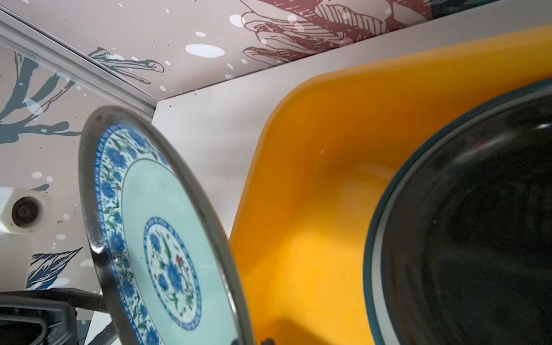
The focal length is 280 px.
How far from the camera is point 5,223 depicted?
0.172 meters

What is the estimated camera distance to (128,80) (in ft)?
1.826

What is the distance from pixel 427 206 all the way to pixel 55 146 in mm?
613

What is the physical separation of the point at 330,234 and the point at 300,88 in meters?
0.118

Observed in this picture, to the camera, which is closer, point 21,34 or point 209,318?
point 209,318

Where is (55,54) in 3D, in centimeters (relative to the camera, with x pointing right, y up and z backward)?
(-40.1, 19.9, -48.3)

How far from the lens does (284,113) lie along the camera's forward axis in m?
0.231

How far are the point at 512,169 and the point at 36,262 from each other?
2.238 ft

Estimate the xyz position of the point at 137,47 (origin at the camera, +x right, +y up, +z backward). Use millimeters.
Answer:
(-226, 188, -444)

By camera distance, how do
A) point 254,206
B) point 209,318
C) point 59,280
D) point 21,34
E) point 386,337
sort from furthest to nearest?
point 59,280 > point 21,34 > point 254,206 > point 386,337 > point 209,318

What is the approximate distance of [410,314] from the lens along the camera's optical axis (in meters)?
0.143

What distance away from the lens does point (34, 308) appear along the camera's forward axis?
5.26 inches

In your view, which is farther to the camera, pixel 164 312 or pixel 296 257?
pixel 296 257

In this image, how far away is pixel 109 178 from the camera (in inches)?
5.70

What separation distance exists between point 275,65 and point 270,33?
0.178ft

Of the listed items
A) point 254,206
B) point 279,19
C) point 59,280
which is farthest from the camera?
point 59,280

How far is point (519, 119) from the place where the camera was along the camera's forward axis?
147mm

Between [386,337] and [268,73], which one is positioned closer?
[386,337]

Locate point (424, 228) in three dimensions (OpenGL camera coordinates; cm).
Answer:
(8.1, -2.9, -15.8)

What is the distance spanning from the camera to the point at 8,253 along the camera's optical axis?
0.558 ft

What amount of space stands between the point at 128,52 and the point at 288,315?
1.519ft

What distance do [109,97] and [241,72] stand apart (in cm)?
32.7

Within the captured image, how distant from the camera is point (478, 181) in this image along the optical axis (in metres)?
0.155
